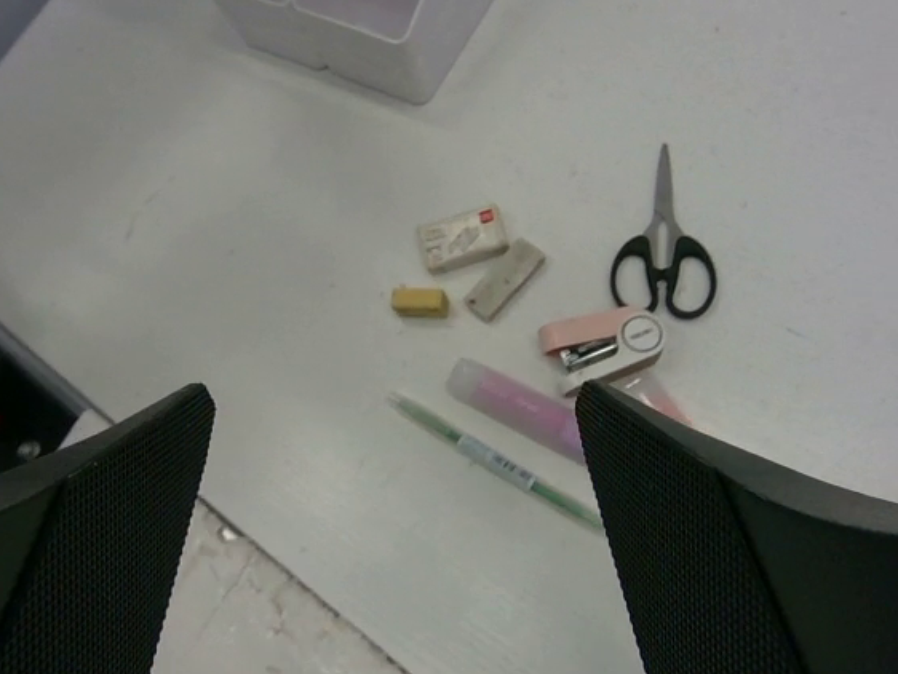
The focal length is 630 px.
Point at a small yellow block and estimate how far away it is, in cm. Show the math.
Position in the image: (413, 301)
Opposite edges: (392, 302), (448, 302)
Size in pixels = 448 - 392 = 56 px
Real size ≈ 3.5 cm
Distance from the camera = focal length × real size / size in pixels = 630 × 3.5 / 56 = 39.4 cm
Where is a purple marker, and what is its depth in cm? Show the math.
Position in the image: (516, 404)
Opposite edges: (512, 427), (532, 390)
Size in pixels = √((532 - 512)² + (427 - 390)²) = 42 px
Real size ≈ 2.4 cm
Distance from the camera = focal length × real size / size in pixels = 630 × 2.4 / 42 = 36.0 cm
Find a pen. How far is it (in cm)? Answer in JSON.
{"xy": [413, 411], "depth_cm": 38.3}
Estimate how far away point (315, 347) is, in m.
0.418
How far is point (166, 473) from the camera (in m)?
0.122
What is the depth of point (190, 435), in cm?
13.6
